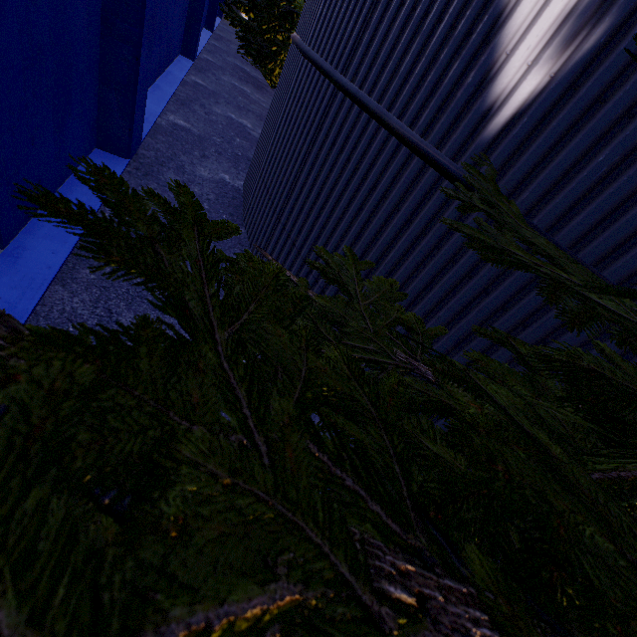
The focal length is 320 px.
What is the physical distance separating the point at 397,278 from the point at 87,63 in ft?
16.4

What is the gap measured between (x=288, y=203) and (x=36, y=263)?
298 centimetres

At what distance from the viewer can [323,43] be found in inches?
157

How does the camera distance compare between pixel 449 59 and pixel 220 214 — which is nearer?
pixel 449 59

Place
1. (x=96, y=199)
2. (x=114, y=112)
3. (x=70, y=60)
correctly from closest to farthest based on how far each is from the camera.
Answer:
(x=70, y=60) → (x=96, y=199) → (x=114, y=112)

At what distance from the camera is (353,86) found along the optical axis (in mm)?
3393

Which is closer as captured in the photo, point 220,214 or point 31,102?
point 31,102

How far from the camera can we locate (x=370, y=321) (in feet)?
7.11

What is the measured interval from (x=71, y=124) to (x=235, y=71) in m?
14.1

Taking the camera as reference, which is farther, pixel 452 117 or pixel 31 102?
pixel 31 102

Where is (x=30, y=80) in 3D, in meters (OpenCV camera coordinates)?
(-2.78, -2.30, 3.07)

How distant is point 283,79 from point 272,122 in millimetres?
752

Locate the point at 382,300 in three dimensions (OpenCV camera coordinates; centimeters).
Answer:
(49, -14, 245)

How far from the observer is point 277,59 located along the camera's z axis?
572 inches

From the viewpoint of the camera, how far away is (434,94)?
2674 mm

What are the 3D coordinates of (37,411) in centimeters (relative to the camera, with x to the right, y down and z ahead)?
(-32, 11, 36)

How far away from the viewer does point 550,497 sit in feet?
2.52

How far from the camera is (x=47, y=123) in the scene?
3.59 metres

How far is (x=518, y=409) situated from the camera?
113 centimetres

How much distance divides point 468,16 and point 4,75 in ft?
12.5

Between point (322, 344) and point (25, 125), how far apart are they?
12.6 feet

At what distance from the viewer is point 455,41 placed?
2.52 metres

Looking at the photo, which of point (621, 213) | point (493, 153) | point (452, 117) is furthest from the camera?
point (452, 117)
